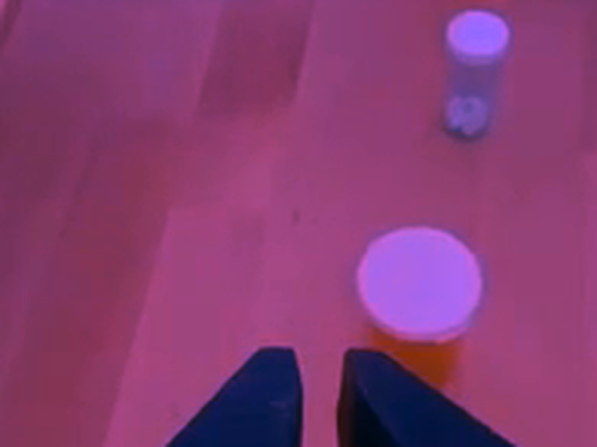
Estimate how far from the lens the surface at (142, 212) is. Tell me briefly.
46.8 centimeters or so.

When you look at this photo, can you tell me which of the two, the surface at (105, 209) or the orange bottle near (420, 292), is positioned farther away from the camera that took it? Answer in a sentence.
The surface at (105, 209) is the farther one.

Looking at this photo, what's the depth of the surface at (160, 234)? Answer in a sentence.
It's about 46.1 centimeters away.

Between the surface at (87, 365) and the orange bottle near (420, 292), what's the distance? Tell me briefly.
About 15.2 centimeters, straight-line.

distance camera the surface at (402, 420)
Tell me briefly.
Roughly 8.5 centimeters.

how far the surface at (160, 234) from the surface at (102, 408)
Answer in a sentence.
That's roughly 8.9 centimeters.

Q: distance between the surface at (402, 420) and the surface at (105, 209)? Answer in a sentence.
My estimate is 39.9 centimeters.

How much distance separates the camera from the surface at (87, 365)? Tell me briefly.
42.4 centimeters or so.

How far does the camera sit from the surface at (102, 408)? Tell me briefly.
41.3 centimeters.

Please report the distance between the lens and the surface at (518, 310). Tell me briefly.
Close to 43.3 centimeters.

